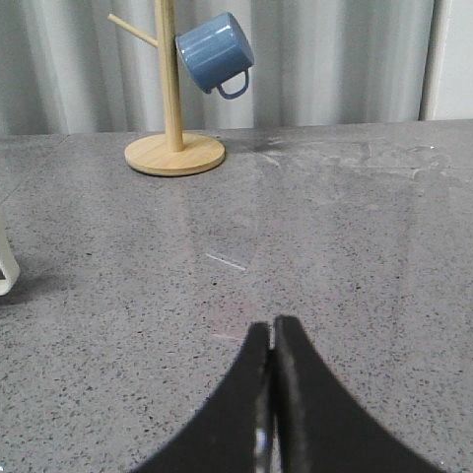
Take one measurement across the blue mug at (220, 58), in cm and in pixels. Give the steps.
True span ≈ 7.6 cm
Opposite edges: (191, 74), (248, 45)
Span in pixels = √((248 − 191)² + (74 − 45)²) = 64 px
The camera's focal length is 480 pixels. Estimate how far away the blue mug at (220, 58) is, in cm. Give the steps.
Depth = focal length × true span ÷ span in pixels = 480 × 7.6 ÷ 64 = 57.0 cm
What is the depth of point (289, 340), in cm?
10.0
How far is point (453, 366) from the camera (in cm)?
29.6
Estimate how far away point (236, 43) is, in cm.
53.1
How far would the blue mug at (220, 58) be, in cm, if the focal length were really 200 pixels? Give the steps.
Depth = focal length × true span ÷ span in pixels = 200 × 7.6 ÷ 64 = 23.8 cm
